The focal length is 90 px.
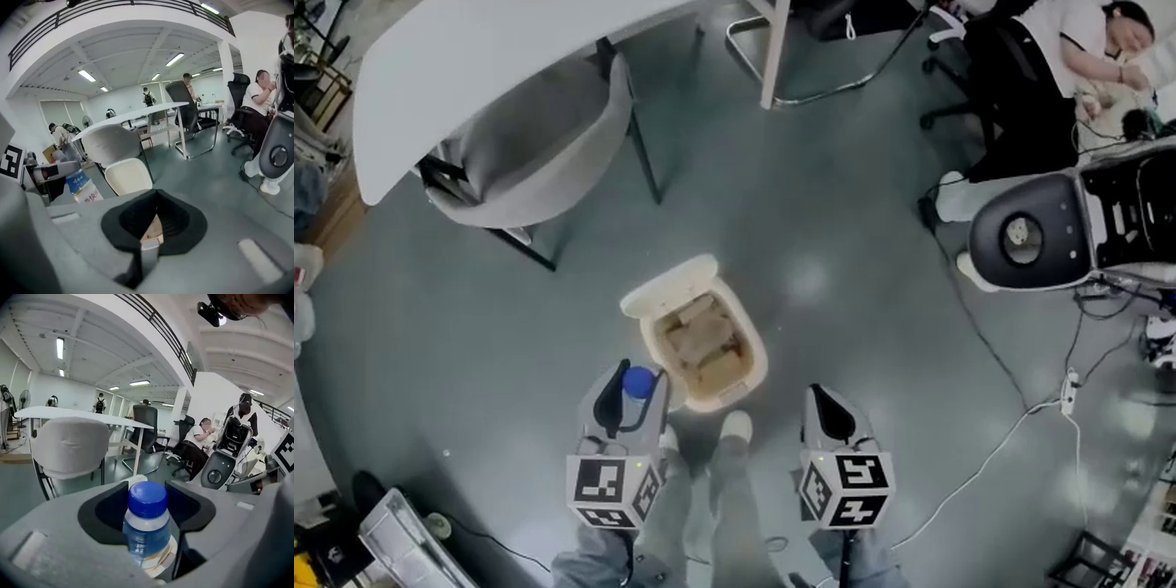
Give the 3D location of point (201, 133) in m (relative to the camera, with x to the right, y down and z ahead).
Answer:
(1.196, -0.299, 1.665)

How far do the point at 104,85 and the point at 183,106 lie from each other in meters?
5.56

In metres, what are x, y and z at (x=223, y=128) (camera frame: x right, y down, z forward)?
(1.688, -0.419, 1.472)

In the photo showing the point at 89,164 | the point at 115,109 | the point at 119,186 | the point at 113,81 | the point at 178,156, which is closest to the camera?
the point at 119,186

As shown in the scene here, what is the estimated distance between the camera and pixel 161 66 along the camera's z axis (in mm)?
3357

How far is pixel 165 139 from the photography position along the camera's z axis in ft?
6.58

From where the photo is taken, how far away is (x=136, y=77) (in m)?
4.43

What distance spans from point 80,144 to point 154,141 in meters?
2.31

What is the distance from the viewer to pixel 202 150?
3.877 ft

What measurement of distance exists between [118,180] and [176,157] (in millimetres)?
1016

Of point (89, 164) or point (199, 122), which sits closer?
point (199, 122)

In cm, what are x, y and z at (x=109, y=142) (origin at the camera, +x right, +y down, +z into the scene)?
(-22.5, -2.5, 50.5)

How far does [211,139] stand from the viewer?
53.45 inches

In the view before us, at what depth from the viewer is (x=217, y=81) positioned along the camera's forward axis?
3710mm

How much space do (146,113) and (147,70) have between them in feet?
15.94

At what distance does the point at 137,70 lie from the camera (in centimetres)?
362.7

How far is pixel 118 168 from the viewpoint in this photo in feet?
1.18

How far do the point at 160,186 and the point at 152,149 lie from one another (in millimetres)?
853

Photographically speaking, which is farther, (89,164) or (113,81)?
(113,81)

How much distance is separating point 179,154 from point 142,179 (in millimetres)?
1019

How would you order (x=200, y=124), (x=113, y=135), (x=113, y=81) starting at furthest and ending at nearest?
(x=113, y=81) → (x=200, y=124) → (x=113, y=135)

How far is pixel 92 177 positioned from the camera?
4.705 feet
